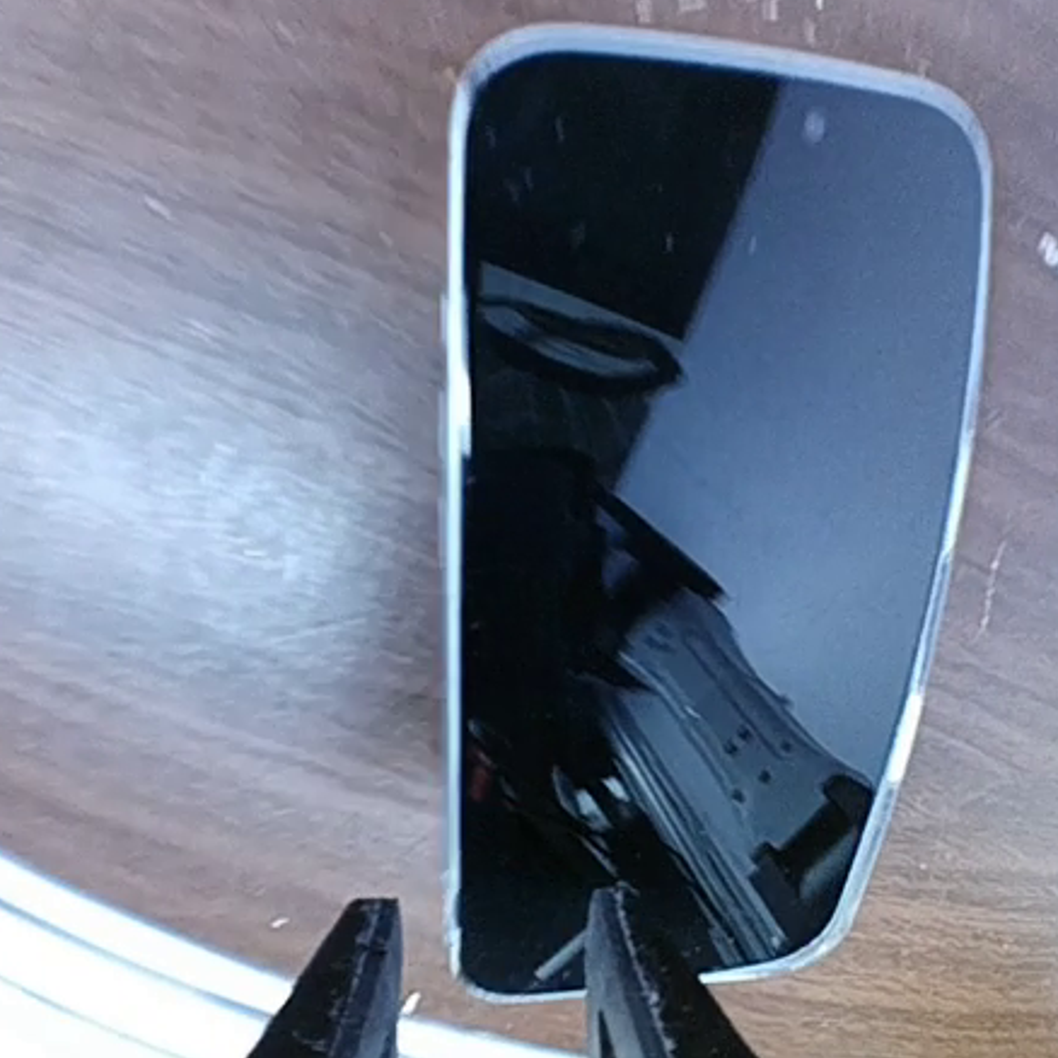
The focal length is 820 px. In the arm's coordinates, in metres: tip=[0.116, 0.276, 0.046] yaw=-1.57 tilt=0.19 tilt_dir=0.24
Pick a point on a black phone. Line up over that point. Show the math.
Black phone: pixel (708, 503)
Going straight down, the gripper lands at: (499, 799)
Gap right in the picture ≈ 0.030 m
Gap up in the picture ≈ 0.047 m
Picture right, in the arm's axes = (cos(yaw), sin(yaw)) = (cos(-1.57), sin(-1.57)) = (0.001, -1.000)
Picture up, in the arm's axes = (-sin(yaw), cos(yaw)) = (1.000, 0.001)
Move = gap right × picture right + gap up × picture up = 0.030 × (0.001, -1.000) + 0.047 × (1.000, 0.001) = (0.047, -0.030) m
Target = tip + move = (0.116, 0.276) + (0.047, -0.030) = (0.163, 0.246) m
Distance to move = √(0.047² + (-0.030)²) = 0.056 m
Lined up to begin with (within 0.02 m)? 0.056 ≥ 0.02, so no
